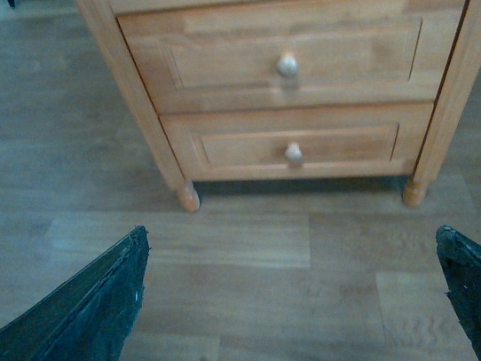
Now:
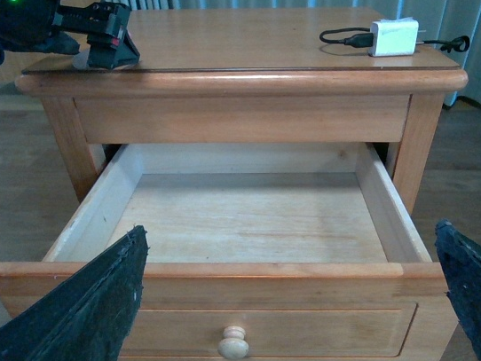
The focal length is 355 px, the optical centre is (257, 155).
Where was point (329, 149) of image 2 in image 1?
hidden
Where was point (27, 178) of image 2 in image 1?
[65, 81]
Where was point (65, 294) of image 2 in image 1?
on the gripper
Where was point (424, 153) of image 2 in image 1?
out of view
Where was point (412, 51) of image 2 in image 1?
out of view
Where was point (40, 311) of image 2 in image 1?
on the gripper
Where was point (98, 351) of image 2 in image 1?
on the gripper
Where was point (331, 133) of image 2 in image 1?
out of view
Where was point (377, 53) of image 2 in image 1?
out of view
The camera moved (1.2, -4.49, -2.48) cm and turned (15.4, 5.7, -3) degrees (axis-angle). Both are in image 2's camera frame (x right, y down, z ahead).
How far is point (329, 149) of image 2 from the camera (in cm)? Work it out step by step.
Match in image 1: hidden, so can't triangulate
Depth by eye ≈ 52.2 cm
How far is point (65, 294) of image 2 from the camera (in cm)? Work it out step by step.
Match in image 1: it moves with the camera, so can't triangulate
Depth by eye ≈ 7.0 cm
